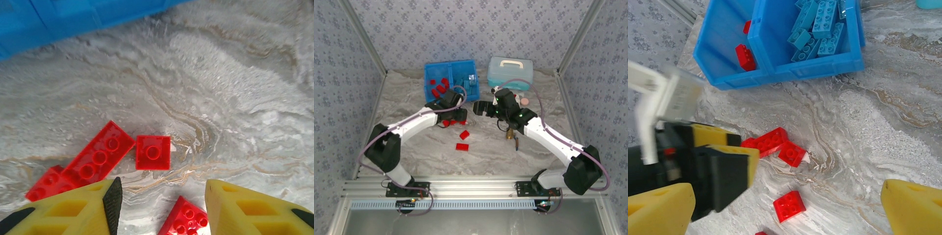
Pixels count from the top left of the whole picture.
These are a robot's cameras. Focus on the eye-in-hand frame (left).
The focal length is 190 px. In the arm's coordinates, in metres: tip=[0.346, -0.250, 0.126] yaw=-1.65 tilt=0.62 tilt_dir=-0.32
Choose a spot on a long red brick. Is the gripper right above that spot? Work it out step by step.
Long red brick: at (99, 156)
Where the gripper would land: (145, 170)
Gap right in the image ≈ -0.043 m
Gap up in the image ≈ 0.012 m
Image right, in the arm's axes = (cos(yaw), sin(yaw)) = (cos(-1.65), sin(-1.65)) = (-0.079, -0.997)
Image up, in the arm's axes = (-sin(yaw), cos(yaw)) = (0.997, -0.079)
Move = gap right × image right + gap up × image up = -0.043 × (-0.079, -0.997) + 0.012 × (0.997, -0.079) = (0.015, 0.042) m
Target = tip + move = (0.346, -0.250) + (0.015, 0.042) = (0.361, -0.208) m
Distance to move = √(0.015² + 0.042²) = 0.045 m
Lined up (within 0.02 m)? 0.045 ≥ 0.02, so no
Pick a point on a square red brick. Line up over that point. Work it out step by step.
Square red brick: at (153, 153)
Where the gripper would land: (145, 170)
Gap right in the image ≈ 0.007 m
Gap up in the image ≈ 0.016 m
Image right, in the arm's axes = (cos(yaw), sin(yaw)) = (cos(-1.65), sin(-1.65)) = (-0.079, -0.997)
Image up, in the arm's axes = (-sin(yaw), cos(yaw)) = (0.997, -0.079)
Move = gap right × image right + gap up × image up = 0.007 × (-0.079, -0.997) + 0.016 × (0.997, -0.079) = (0.015, -0.008) m
Target = tip + move = (0.346, -0.250) + (0.015, -0.008) = (0.361, -0.258) m
Distance to move = √(0.015² + (-0.008)²) = 0.017 m
Already lined up (within 0.02 m)? 0.017 < 0.02, so yes
